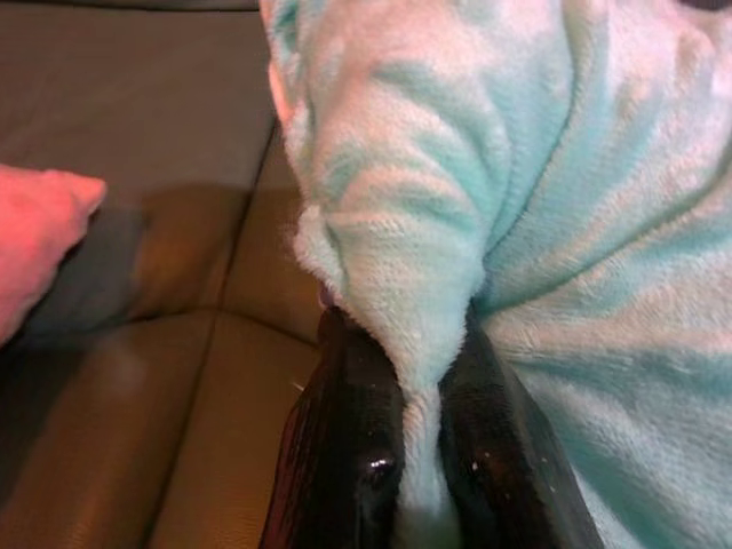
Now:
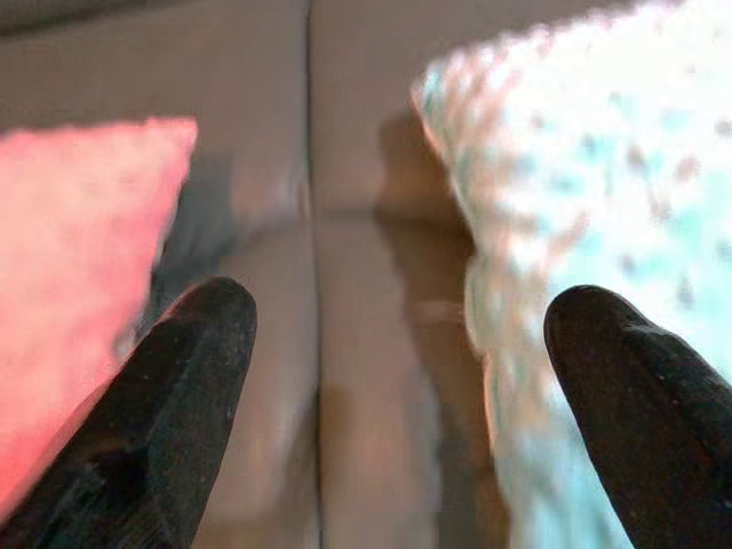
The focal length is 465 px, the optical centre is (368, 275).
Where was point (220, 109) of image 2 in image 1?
[154, 161]
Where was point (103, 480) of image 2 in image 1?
on the gripper
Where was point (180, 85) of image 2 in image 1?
[121, 120]
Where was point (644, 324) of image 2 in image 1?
on the gripper
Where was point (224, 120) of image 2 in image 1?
[155, 176]
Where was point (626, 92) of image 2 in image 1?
hidden
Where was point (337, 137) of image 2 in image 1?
[269, 230]
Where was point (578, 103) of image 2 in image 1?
hidden
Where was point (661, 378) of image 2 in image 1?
on the gripper
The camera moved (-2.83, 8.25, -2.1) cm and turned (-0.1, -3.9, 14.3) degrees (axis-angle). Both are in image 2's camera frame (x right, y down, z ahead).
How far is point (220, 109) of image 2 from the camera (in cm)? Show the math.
In image 1: (154, 161)
Lens distortion: small
Without the rotation = (154, 161) rotated by (0.1, 3.9, -14.3) degrees = (170, 214)
Shift in y = 214 - 109 = 105 px
Pixels from centre = 214 - 275 = -61 px
Depth = (focal length × move down - pixels from centre × move ahead) / shift = (465 × 8.25 - (-61) × (-2.1)) / 105 = (3836.25 - 128.1) / 105 = 3708.15 / 105 = 35.3 cm
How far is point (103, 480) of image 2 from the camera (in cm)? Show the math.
In image 1: it moves with the camera, so can't triangulate
Depth ≈ 5.5 cm
